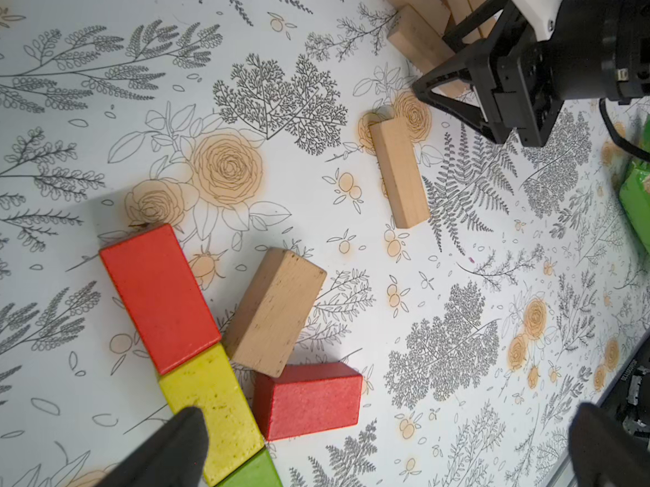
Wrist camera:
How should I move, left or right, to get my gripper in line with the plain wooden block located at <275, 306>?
left
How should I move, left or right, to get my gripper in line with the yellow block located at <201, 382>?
left
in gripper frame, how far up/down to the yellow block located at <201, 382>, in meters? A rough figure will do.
0.06 meters down
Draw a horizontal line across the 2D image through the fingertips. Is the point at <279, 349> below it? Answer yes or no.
no
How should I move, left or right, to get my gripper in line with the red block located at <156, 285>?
left
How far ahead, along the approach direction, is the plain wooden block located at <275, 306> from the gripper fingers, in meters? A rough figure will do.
0.09 meters
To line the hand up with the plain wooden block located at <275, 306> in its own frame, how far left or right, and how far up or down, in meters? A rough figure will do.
0.06 meters to the left and 0.05 meters down
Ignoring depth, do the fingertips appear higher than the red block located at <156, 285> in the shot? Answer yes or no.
no
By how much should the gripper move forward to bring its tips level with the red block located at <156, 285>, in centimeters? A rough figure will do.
7 centimeters
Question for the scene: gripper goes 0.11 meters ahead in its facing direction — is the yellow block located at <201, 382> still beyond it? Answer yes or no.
no
